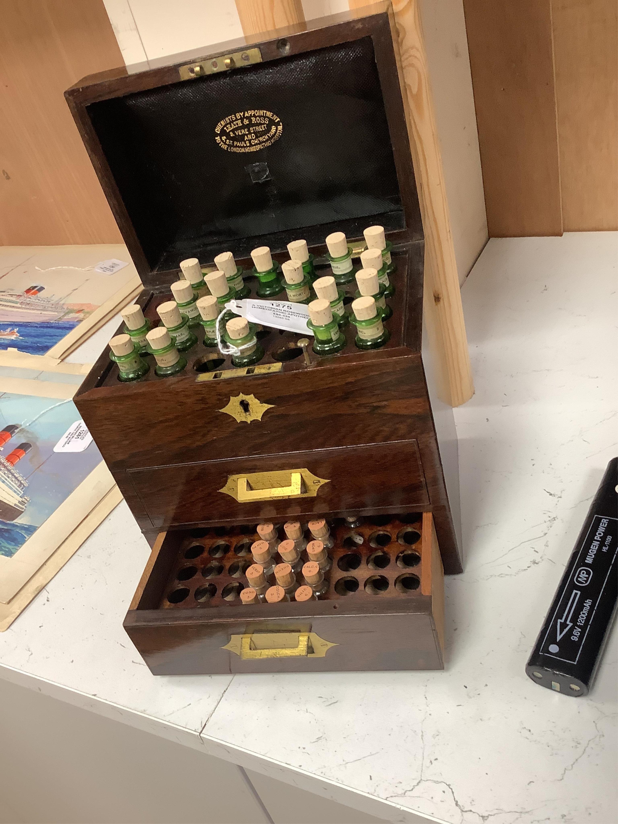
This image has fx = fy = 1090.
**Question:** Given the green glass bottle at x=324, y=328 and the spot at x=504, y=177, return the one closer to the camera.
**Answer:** green glass bottle at x=324, y=328

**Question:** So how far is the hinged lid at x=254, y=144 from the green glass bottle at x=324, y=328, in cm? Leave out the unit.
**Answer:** 16.8

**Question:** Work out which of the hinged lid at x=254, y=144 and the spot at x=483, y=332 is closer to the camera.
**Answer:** hinged lid at x=254, y=144

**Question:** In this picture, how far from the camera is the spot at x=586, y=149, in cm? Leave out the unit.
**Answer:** 84.5

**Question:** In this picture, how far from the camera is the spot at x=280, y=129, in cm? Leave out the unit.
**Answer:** 65.9

